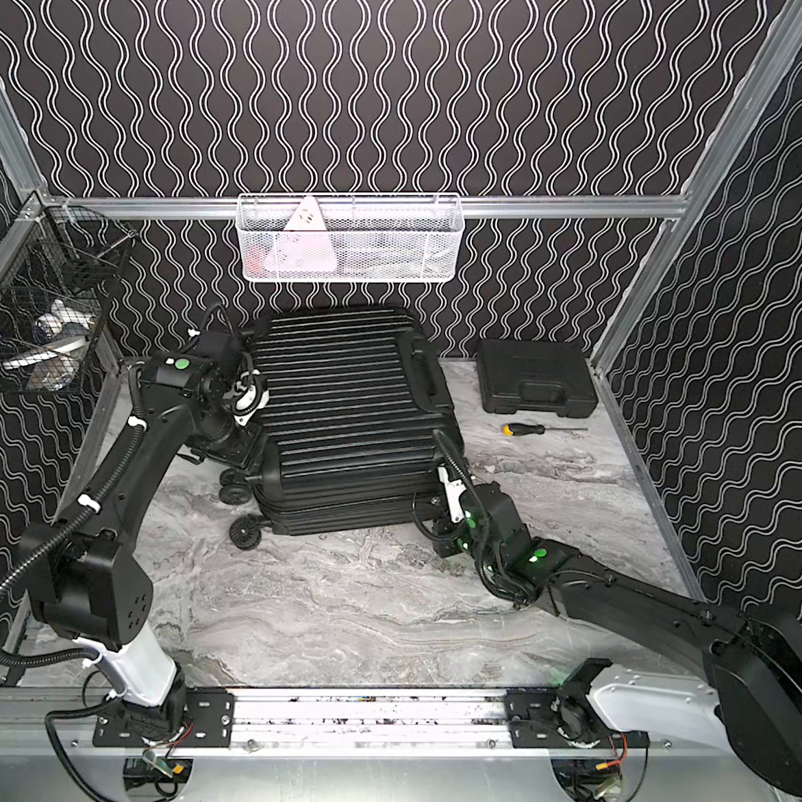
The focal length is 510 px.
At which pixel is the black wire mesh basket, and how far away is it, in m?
(38, 324), 0.856 m
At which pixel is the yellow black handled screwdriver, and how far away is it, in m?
(509, 428), 1.079 m
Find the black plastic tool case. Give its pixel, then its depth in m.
(546, 377), 1.126 m
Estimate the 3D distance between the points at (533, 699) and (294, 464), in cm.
50.6
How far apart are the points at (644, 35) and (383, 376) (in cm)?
64.3
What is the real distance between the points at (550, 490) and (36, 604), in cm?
88.4
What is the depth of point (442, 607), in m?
0.869
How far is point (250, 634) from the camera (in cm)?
84.0
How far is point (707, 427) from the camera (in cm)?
91.0
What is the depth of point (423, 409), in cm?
87.1
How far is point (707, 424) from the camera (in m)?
0.907
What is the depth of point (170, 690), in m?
0.657
